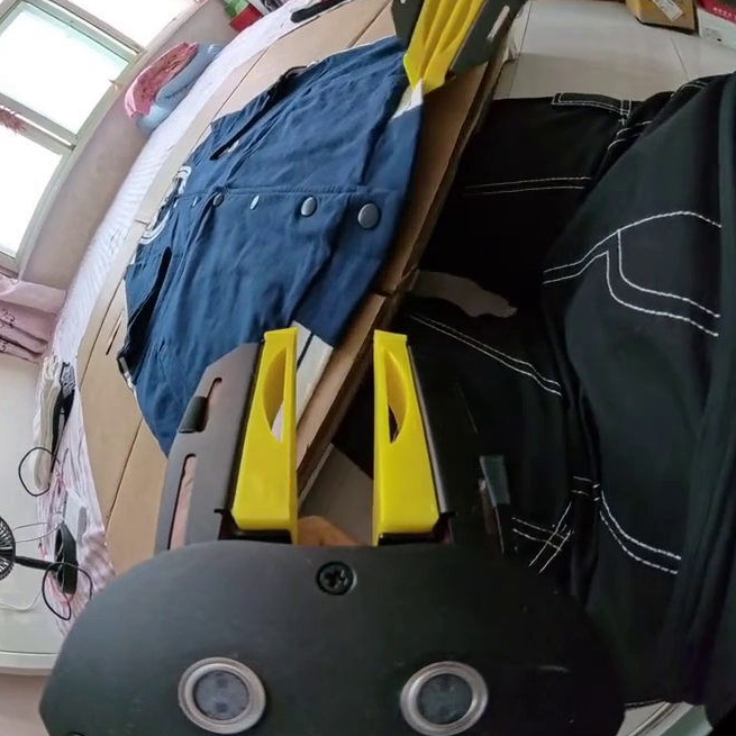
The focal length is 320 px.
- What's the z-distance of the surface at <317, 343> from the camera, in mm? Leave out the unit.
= 280
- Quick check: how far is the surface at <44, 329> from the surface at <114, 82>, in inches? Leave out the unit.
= 96.5
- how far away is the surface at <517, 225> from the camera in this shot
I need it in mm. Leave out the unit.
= 291
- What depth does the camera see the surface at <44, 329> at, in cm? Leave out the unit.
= 178.1
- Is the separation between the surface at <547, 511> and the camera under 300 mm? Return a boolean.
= true
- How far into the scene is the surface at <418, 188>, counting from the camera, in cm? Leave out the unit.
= 27.2
